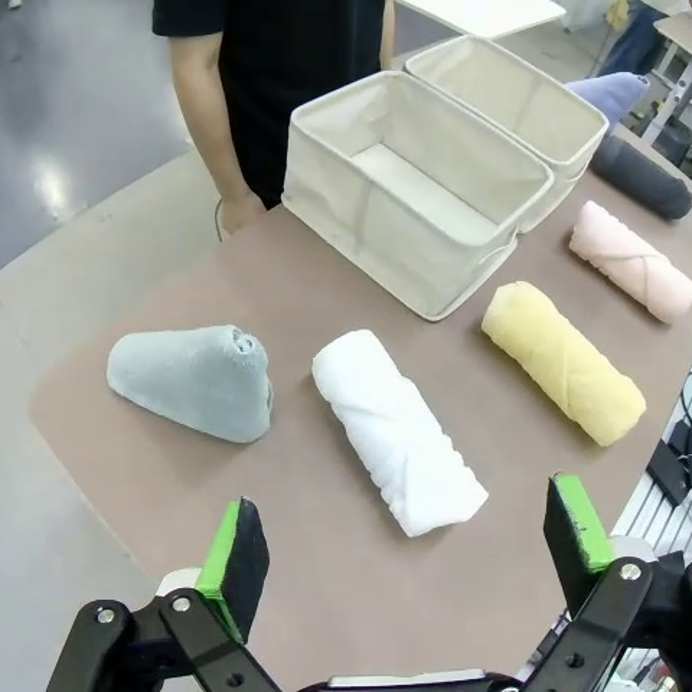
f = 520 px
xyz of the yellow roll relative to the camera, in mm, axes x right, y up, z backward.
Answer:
279, -50, -544
